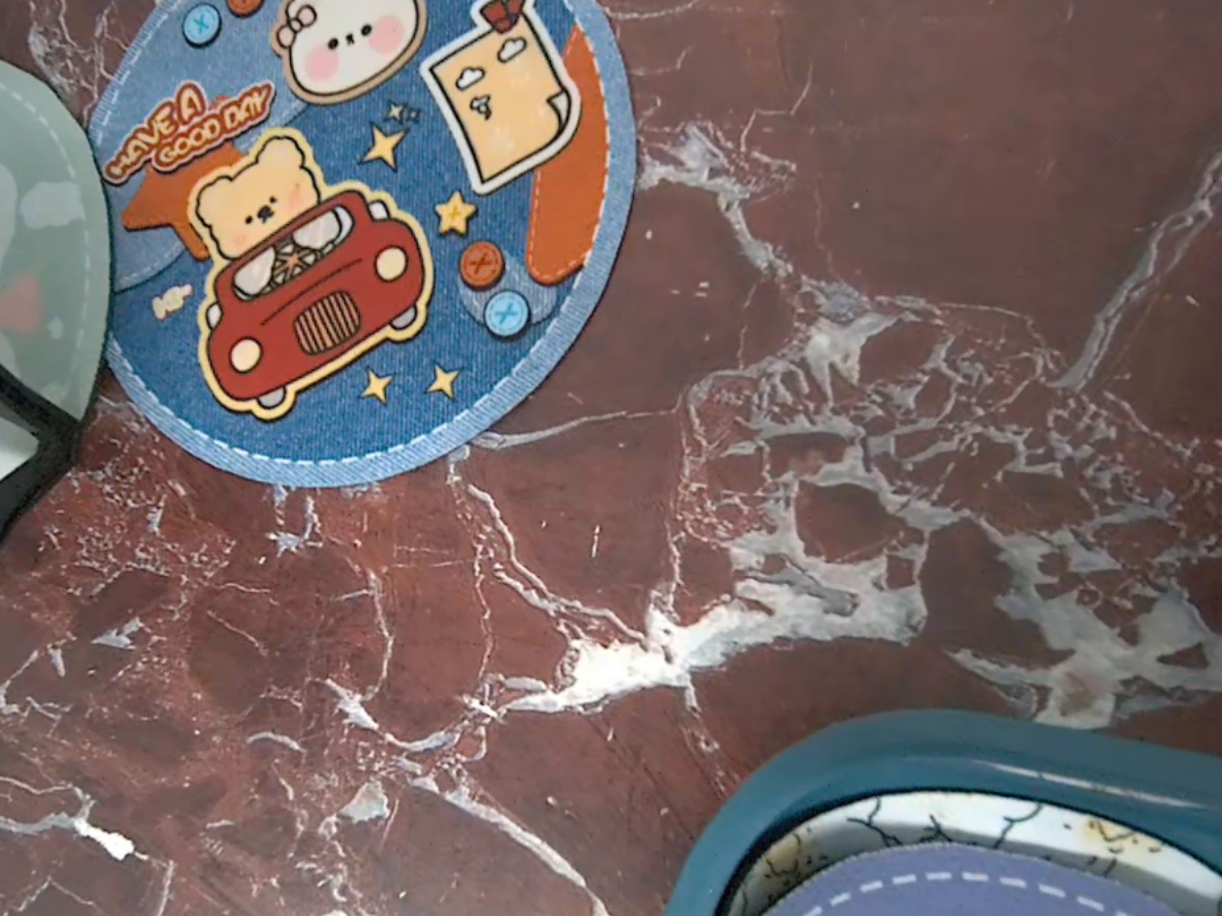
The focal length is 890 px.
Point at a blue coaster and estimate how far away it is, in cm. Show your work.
Position in the image: (363, 132)
Edges: (110, 204), (635, 163)
Span in the image = √((635 − 110)² + (204 − 163)²) = 527 px
Real span ≈ 17.1 cm
Depth = focal length × real span ÷ span in the image = 890 × 17.1 ÷ 527 = 28.9 cm
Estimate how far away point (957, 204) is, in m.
0.24
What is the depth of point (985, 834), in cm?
21.0
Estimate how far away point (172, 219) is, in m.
0.29
